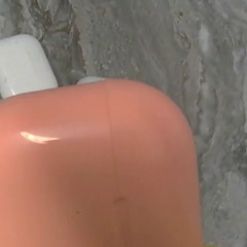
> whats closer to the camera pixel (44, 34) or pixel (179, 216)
pixel (179, 216)
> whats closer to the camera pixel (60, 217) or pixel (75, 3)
pixel (60, 217)
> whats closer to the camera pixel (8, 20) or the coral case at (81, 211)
coral case at (81, 211)
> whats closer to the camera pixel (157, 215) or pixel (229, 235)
pixel (157, 215)
